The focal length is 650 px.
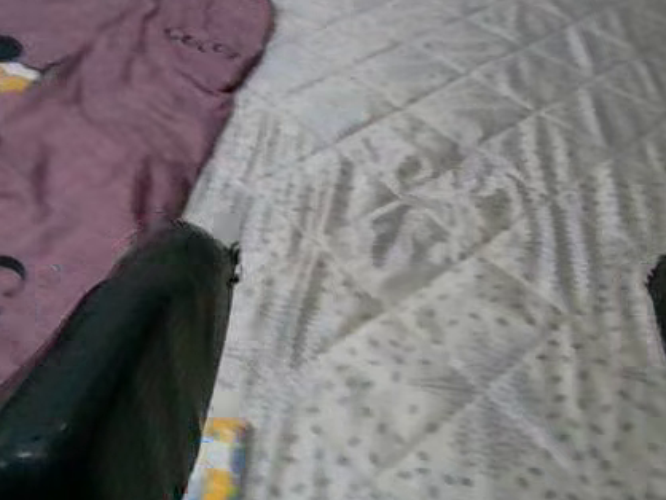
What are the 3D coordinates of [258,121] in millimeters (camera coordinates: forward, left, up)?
(660, 73, 128)

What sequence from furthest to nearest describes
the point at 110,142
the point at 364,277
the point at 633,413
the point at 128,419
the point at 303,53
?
the point at 303,53 > the point at 110,142 > the point at 364,277 > the point at 633,413 > the point at 128,419

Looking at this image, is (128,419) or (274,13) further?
(274,13)

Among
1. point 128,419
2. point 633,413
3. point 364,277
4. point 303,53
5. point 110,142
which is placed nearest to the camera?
point 128,419

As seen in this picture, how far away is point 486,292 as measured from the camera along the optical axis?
49.6cm

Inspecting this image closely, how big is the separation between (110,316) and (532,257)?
48.3cm

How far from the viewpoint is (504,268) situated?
51.3 cm

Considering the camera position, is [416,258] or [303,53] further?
[303,53]

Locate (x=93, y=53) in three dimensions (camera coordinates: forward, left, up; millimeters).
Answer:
(725, 257, 212)

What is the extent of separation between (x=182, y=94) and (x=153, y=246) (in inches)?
24.20

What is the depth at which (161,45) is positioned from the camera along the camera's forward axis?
2.404ft

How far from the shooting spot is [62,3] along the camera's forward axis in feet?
2.644

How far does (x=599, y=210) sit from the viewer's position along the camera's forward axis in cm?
54.9

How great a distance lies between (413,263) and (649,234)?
0.661 ft

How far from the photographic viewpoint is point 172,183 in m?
0.574

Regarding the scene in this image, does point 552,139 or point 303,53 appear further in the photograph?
point 303,53

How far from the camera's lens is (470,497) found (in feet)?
1.290

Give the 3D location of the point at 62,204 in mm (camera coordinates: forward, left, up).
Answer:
(550, 217, 37)

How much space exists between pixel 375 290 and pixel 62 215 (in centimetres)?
25.6

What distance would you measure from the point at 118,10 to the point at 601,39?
0.568 m

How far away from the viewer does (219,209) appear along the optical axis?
579mm

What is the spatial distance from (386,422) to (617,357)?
0.171 meters

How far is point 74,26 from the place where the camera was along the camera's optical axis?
770 millimetres
